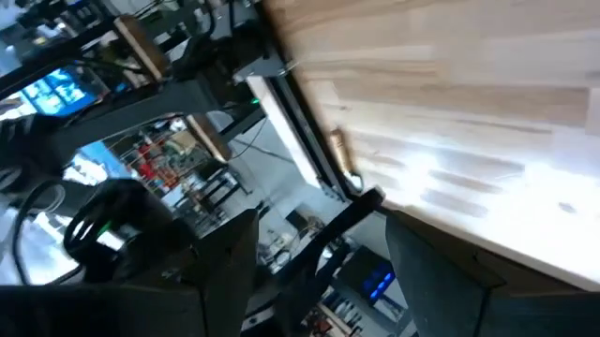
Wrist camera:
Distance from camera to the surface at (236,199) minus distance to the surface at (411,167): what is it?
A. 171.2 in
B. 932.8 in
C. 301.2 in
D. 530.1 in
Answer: A
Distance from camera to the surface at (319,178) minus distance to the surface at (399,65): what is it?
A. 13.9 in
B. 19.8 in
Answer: A
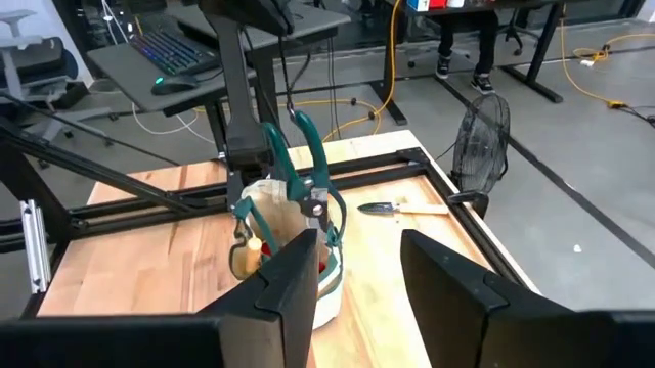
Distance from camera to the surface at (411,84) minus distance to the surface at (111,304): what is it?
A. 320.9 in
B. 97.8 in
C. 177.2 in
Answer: B
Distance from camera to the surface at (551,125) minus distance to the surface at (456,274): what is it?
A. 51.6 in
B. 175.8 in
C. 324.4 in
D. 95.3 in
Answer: D
